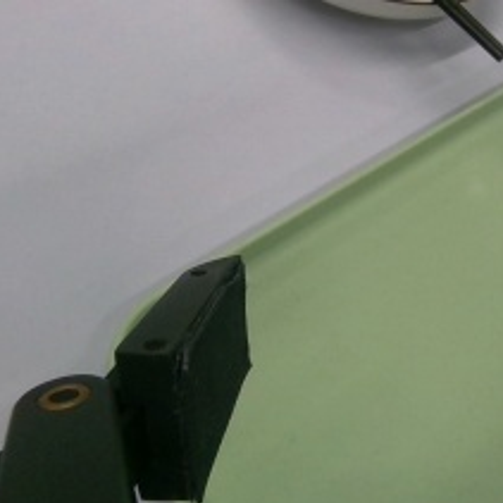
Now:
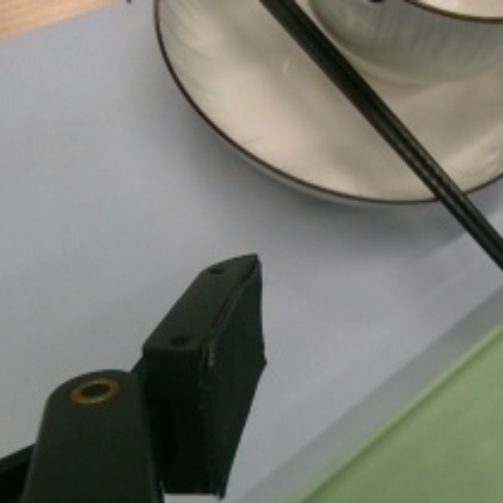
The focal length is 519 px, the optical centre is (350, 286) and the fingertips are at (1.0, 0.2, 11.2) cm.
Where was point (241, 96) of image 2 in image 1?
out of view
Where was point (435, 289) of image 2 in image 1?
[431, 89]
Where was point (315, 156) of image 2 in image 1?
out of view
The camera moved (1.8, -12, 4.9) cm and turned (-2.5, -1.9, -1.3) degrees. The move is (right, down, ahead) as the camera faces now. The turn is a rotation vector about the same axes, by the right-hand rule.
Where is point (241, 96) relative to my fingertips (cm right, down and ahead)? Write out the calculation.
In image 1: out of view, so can't triangulate
Depth by eye: about 23.1 cm
Right of the camera = (x - centre x) * depth / focal length = (241 - 350) * 23.1 / 519 = -4.9 cm
Down from the camera = (y - centre y) * depth / focal length = (96 - 286) * 23.1 / 519 = -8.5 cm
Offset = (right, down, depth) - fingertips = (-4.9, -8.5, 23.1) - (1.0, 0.2, 11.2) = (-5.9, -8.7, 11.9) cm
Between the fingers? no
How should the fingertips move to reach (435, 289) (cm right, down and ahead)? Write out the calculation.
In image 1: (431, 89)
Lens distortion: small
Corrected for the turn = (431, 89) rotated by (2.5, 1.9, 1.3) degrees = (455, 64)
Shift in y = 64 - 289 = -225 px
Pixels from centre = 64 - 286 = -222 px
Depth = (focal length * move down - pixels from centre * move ahead) / shift = (519 * (-12) - (-222) * 4.9) / (-225) = (-6228 - (-1087.8)) / (-225) = -5140.2 / (-225) = 22.8 cm
Right of the camera = (x - centre x) * depth / focal length = (435 - 350) * 22.8 / 519 = 3.7 cm
Down from the camera = (y - centre y) * depth / focal length = (289 - 286) * 22.8 / 519 = 0.1 cm
Offset = (right, down, depth) - fingertips = (3.7, 0.1, 22.8) - (1.0, 0.2, 11.2) = (2.7, -0.1, 11.6) cm
Between the fingers? no
